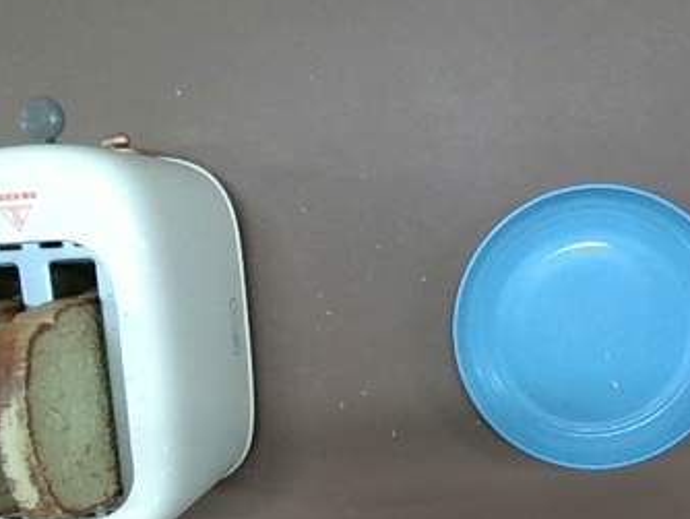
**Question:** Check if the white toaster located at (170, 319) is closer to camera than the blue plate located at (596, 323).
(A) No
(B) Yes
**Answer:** B

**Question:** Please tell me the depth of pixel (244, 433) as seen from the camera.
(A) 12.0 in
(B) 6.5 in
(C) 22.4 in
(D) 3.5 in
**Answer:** C

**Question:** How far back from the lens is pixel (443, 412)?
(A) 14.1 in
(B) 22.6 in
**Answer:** B

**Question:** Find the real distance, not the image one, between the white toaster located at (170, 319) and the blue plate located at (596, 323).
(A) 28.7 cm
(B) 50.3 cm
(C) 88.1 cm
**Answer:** A

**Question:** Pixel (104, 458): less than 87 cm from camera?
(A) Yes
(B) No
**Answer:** A

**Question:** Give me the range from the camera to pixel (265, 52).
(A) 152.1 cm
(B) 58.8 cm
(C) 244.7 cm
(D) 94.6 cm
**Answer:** B

